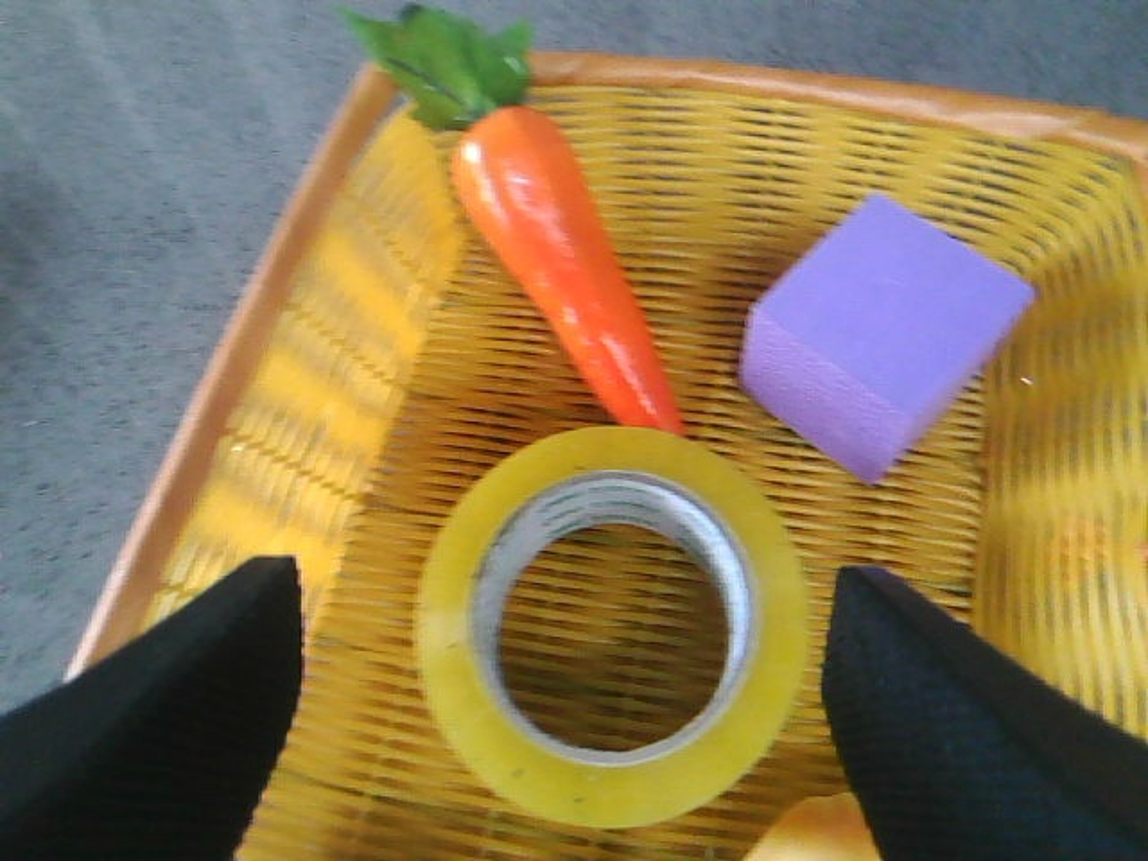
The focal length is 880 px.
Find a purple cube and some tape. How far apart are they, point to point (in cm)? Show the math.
Purple cube: pixel (867, 339), depth ≈ 26.4 cm
Tape: pixel (592, 476), depth ≈ 26.8 cm
Gap in the image plane ≈ 9.1 cm
Depth gap = 26.8 - 26.4 = 0.4 cm
Distance = √(gap in the image plane² + depth gap²) = √(9.1² + 0.4²) = 9.1 cm
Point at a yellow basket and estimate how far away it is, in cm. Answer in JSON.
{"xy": [384, 366], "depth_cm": 32.2}
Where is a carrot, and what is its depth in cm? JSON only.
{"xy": [521, 183], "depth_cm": 30.4}
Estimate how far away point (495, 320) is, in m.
0.343
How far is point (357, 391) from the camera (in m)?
0.311
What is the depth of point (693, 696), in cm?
28.4
